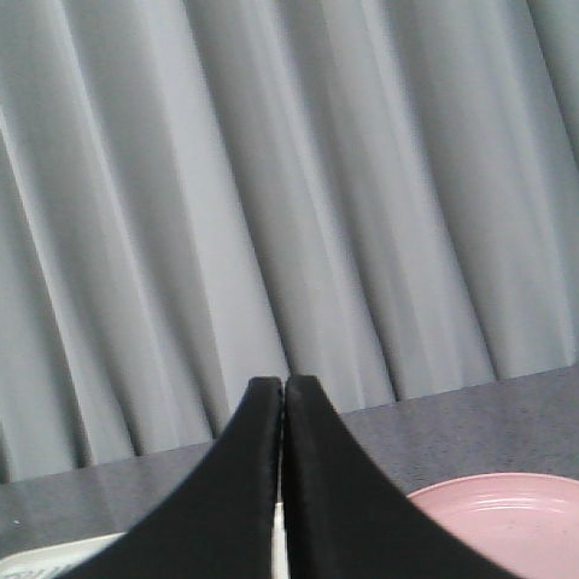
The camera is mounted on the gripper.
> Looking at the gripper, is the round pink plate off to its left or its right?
right
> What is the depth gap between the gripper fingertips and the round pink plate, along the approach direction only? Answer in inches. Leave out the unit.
9.0
